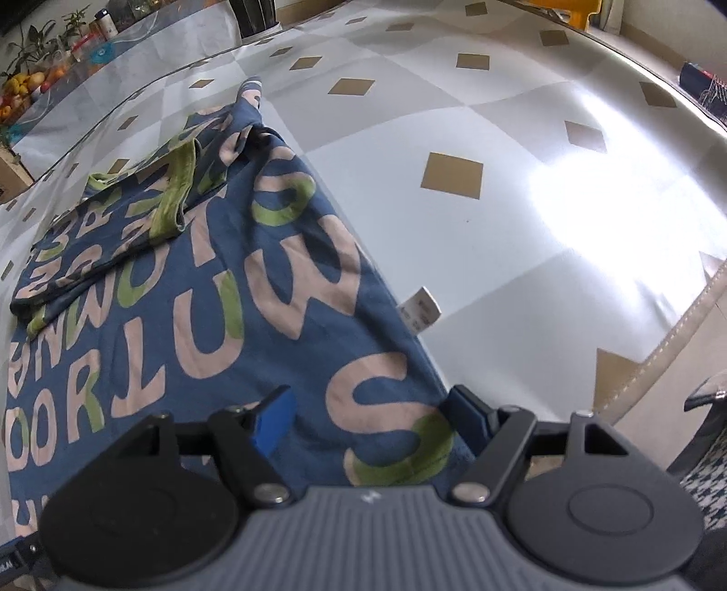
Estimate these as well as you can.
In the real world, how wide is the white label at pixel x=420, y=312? roughly 2.0 cm
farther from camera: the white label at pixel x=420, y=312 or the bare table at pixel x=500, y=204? the bare table
